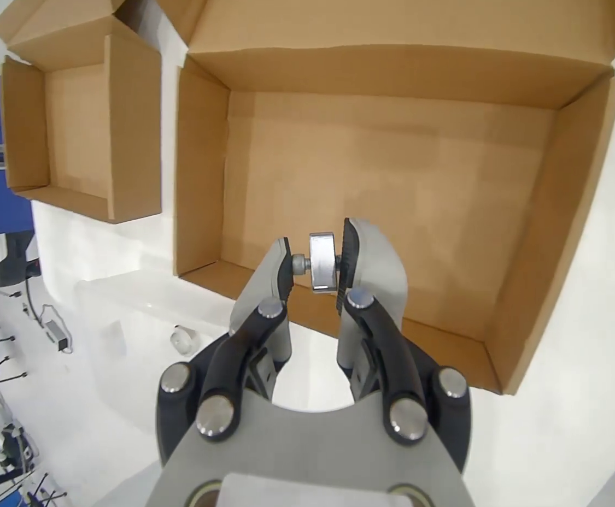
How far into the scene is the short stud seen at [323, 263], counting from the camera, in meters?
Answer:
0.121 m.
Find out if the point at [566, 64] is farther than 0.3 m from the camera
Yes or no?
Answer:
No
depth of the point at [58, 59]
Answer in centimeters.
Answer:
The camera is 35.6 cm from the point at [58, 59].
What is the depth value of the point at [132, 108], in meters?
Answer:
About 0.289 m.
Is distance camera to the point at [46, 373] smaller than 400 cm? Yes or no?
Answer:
Yes
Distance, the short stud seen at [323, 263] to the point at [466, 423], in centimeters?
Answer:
The distance is about 7.5 cm.
